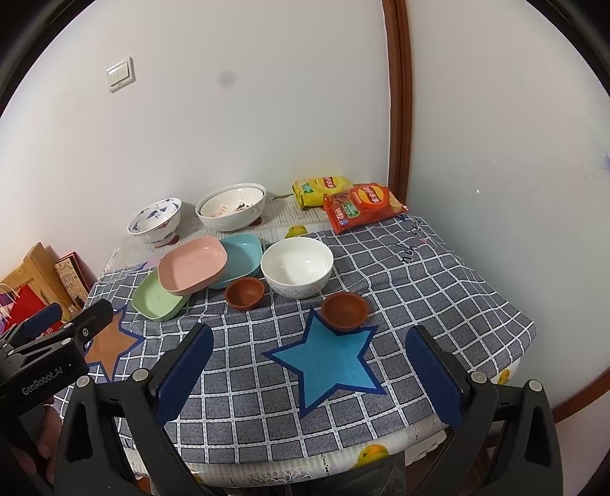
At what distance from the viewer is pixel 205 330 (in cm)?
10.0

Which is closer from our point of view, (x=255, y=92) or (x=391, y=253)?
(x=391, y=253)

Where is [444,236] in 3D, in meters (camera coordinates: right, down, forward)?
(0.399, -0.070, 0.612)

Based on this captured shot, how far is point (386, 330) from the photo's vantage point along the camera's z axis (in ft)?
1.112

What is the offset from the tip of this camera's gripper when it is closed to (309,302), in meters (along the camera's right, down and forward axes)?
(-0.001, 0.033, 0.253)

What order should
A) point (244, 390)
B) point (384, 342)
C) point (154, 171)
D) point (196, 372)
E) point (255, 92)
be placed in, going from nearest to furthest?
point (196, 372) < point (244, 390) < point (384, 342) < point (255, 92) < point (154, 171)

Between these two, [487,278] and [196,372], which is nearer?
[196,372]

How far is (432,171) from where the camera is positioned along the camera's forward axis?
23.07 inches

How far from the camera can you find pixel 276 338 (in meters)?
0.349

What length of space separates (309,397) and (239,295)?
0.216 m

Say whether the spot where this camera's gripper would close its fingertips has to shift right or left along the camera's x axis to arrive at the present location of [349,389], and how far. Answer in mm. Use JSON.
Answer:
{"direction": "right", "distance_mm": 52}

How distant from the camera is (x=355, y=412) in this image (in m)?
0.251

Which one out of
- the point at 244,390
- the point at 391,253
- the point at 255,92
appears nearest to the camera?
the point at 244,390

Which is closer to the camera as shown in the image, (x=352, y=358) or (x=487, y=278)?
(x=352, y=358)

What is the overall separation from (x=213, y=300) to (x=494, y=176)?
2.111 ft

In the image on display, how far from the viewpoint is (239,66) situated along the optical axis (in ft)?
1.481

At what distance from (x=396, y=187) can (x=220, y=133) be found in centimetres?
60.4

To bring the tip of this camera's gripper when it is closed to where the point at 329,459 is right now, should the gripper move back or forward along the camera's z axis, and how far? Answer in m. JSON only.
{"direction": "forward", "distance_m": 0.080}

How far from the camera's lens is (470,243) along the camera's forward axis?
50.9cm

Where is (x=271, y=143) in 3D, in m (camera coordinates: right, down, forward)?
(-0.113, -0.341, 0.620)

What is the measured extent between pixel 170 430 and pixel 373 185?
662 mm

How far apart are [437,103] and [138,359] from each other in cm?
89.1

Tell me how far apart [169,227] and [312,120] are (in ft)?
1.648

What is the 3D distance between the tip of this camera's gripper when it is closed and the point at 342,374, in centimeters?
21.0

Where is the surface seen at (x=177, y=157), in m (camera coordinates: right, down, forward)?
(-0.388, -0.302, 0.564)

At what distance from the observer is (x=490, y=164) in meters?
0.374

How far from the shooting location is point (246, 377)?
0.298m
